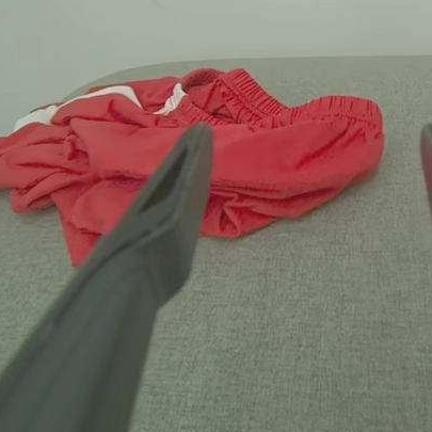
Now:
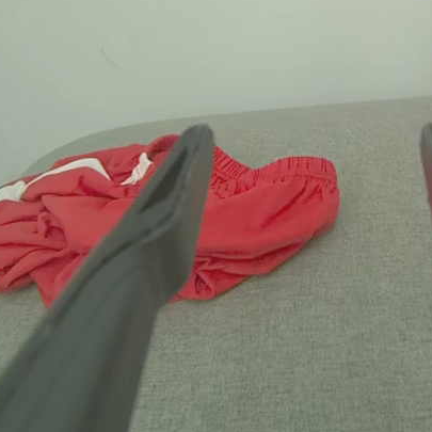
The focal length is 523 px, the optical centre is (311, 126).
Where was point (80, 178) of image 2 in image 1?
[110, 103]
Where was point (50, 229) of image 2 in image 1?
[75, 153]
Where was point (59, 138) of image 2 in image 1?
[100, 73]
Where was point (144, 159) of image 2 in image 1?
[178, 90]
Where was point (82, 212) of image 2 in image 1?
[110, 138]
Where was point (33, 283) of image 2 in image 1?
[53, 205]
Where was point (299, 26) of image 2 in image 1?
out of view
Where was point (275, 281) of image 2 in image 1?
[307, 226]
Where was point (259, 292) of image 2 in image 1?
[288, 237]
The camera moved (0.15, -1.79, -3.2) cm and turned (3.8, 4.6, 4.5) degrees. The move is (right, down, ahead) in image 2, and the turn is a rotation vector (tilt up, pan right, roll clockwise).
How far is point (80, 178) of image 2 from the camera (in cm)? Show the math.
Same point in image 1: (110, 103)
Lens distortion: small
Without the rotation = (110, 103) rotated by (-3.8, -4.6, -4.5) degrees = (60, 156)
Shift in y = 156 - 178 = -22 px
Pixels from centre = 156 - 126 = 30 px
Depth = (focal length * move down - pixels from centre * move ahead) / shift = (523 * (-1.79) - 30 * (-3.2)) / (-22) = (-936.17 - (-96)) / (-22) = -840.17 / (-22) = 38.2 cm
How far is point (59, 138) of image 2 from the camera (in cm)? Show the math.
Same point in image 1: (100, 73)
Lens distortion: small
Without the rotation = (100, 73) rotated by (-3.8, -4.6, -4.5) degrees = (48, 125)
Shift in y = 125 - 138 = -13 px
Pixels from centre = 125 - 126 = -1 px
Depth = (focal length * move down - pixels from centre * move ahead) / shift = (523 * (-1.79) - (-1) * (-3.2)) / (-13) = (-936.17 - 3.2) / (-13) = -939.37 / (-13) = 72.3 cm
